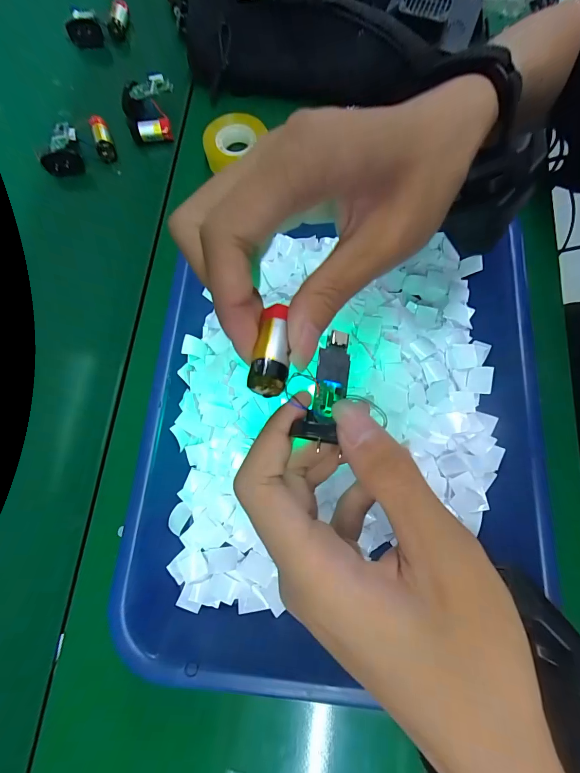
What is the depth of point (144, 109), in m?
0.288
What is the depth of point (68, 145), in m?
0.288
